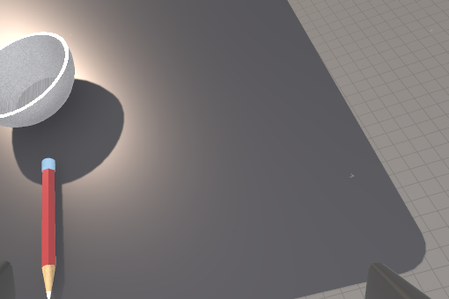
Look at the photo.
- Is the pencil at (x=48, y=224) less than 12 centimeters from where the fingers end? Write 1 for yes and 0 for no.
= 0
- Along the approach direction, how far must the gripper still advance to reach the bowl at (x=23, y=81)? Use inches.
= 8.9
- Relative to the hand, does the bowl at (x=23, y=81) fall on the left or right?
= left
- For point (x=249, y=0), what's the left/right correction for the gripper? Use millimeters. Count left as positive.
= -51
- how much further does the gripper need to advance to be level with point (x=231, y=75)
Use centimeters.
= 17.7
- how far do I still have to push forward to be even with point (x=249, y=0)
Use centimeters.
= 23.2
